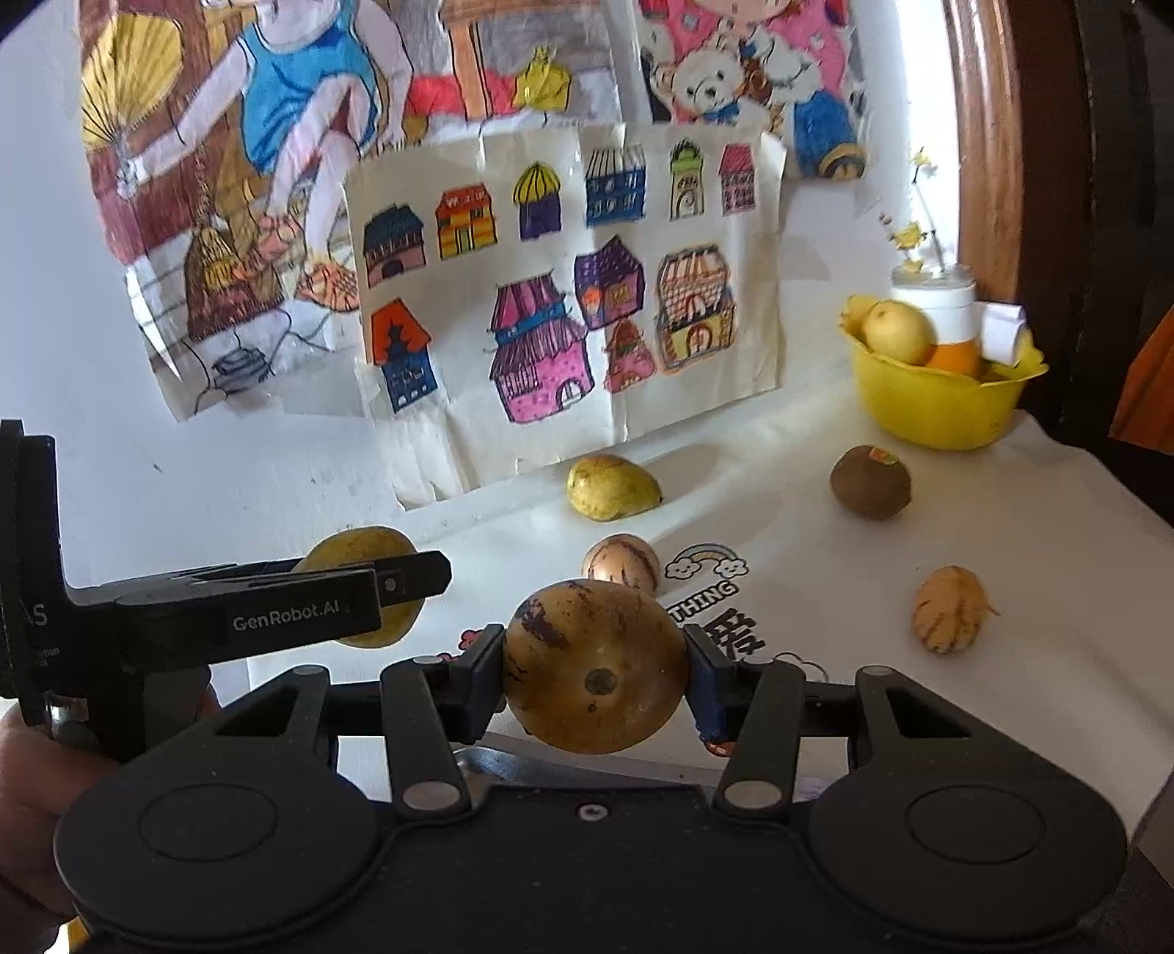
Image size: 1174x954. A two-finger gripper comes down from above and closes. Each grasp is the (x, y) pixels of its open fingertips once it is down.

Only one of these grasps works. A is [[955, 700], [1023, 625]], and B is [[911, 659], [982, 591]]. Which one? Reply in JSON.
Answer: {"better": "B", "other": "misses"}

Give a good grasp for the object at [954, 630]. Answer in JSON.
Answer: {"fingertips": [[915, 577], [993, 651]]}

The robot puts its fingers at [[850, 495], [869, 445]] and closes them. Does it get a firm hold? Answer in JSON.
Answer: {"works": false, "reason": "slips"}

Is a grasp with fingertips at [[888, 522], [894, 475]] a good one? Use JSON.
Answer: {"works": true}

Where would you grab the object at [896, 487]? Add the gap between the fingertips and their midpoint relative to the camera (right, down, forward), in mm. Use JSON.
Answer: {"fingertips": [[823, 473], [920, 498]], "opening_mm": 83, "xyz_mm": [220, -17, 394]}

